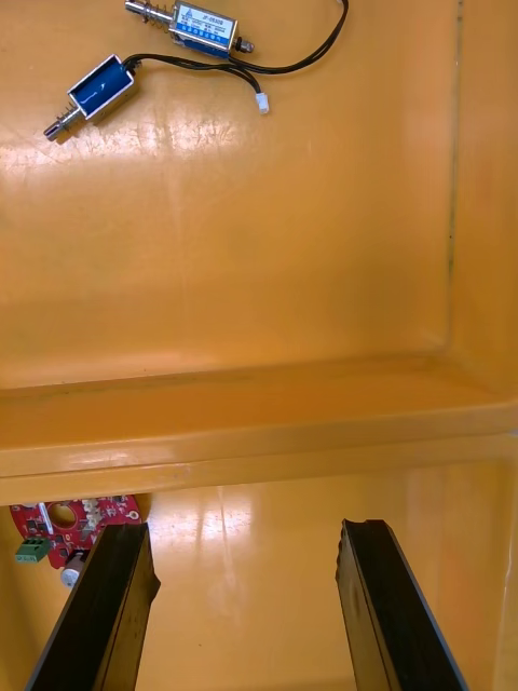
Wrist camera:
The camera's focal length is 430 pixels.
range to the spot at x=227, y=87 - 213 mm
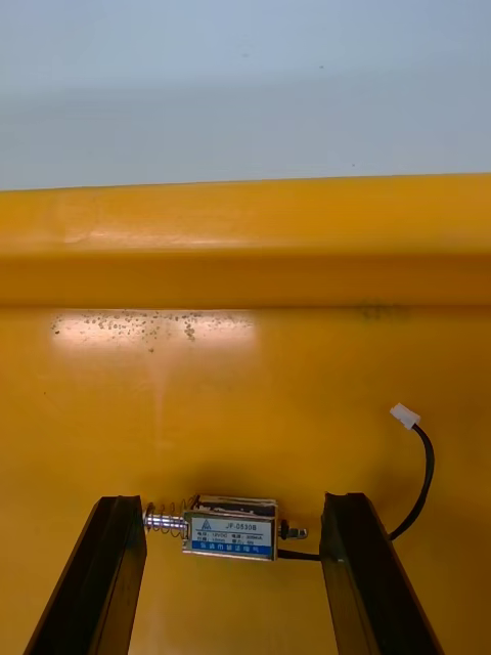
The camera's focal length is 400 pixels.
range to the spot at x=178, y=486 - 143 mm
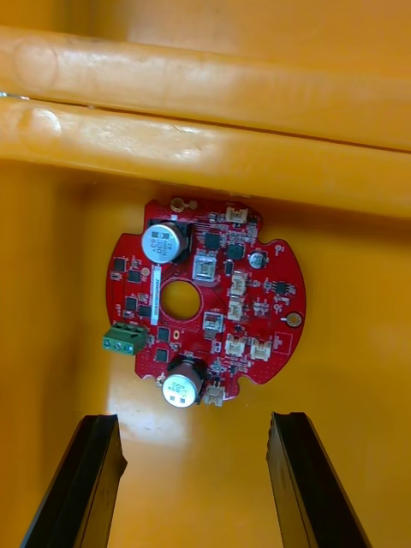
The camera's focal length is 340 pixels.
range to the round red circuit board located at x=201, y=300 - 150 mm
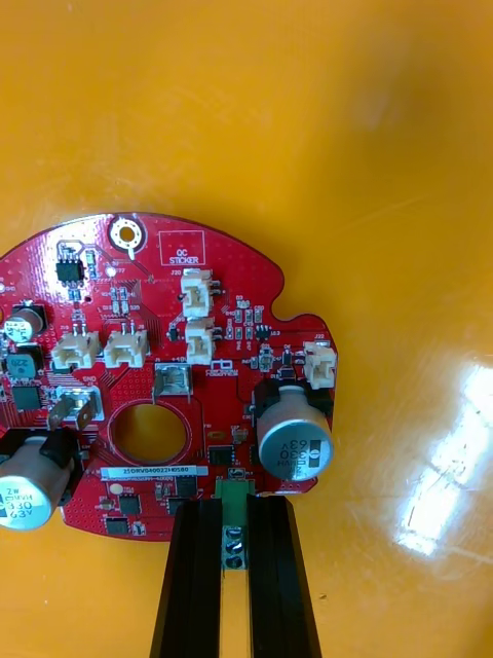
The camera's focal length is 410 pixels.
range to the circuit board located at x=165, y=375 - 95 mm
